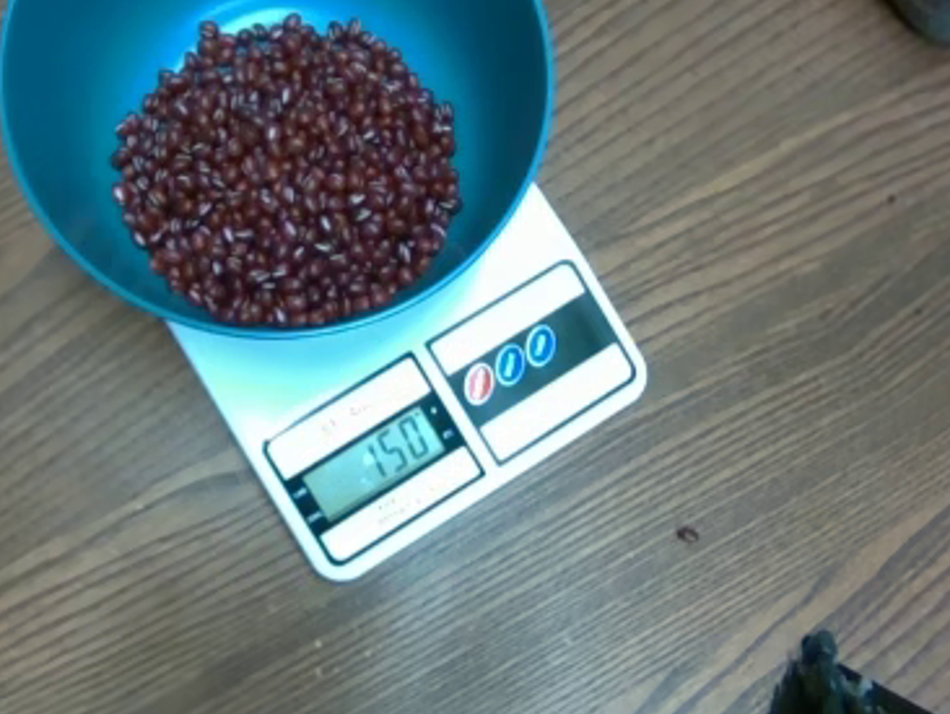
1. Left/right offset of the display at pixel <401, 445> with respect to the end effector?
0.6cm right
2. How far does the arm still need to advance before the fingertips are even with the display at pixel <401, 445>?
21.1cm
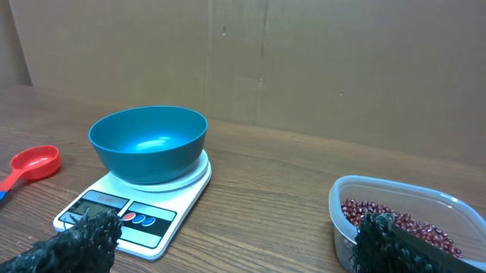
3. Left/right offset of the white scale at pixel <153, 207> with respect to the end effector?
11.9cm left
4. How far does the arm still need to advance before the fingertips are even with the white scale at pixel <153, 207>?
18.7cm
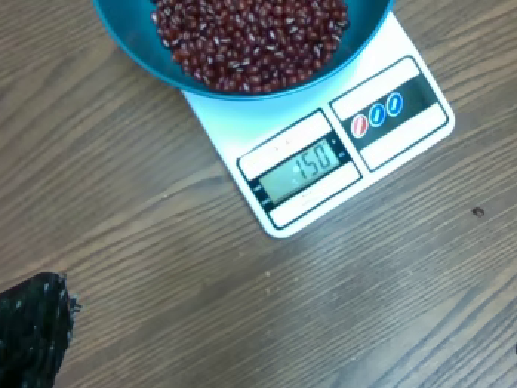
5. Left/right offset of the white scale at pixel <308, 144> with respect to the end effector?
0.2cm right
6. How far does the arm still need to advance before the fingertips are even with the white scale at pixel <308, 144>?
21.5cm
